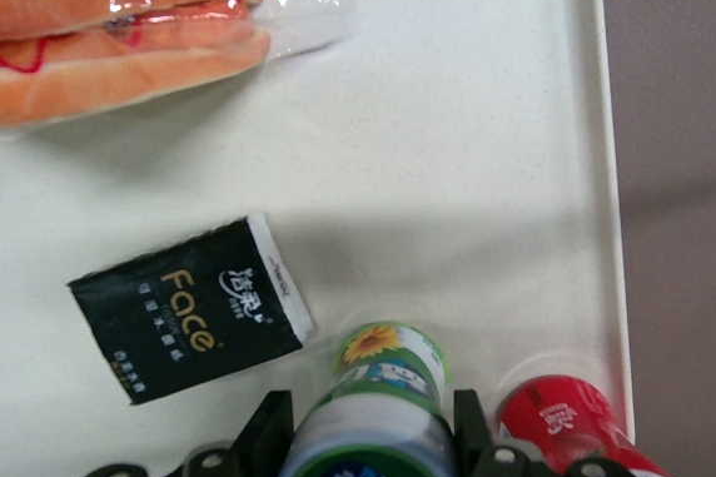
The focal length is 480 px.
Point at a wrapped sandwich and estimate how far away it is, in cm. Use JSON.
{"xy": [124, 18], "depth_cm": 11.9}
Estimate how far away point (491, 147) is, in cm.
19.3
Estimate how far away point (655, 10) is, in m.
0.18
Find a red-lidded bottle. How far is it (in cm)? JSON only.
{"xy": [563, 423], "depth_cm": 18.4}
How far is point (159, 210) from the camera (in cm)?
19.7
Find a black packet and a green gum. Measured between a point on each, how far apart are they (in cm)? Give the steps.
Black packet: pixel (188, 308), depth: about 17.5 cm
Green gum: pixel (376, 436), depth: about 12.6 cm
Gap in the image plane: about 7.6 cm
Depth gap = 17.5 - 12.6 = 4.9 cm
Distance = sqrt(gap in the image plane^2 + depth gap^2) = sqrt(7.6^2 + 4.9^2) = 9.0 cm
